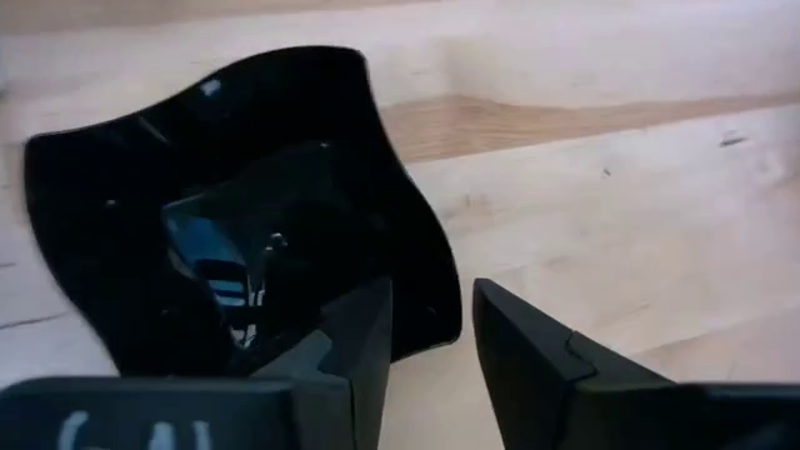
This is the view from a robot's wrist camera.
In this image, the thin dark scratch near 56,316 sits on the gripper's left.
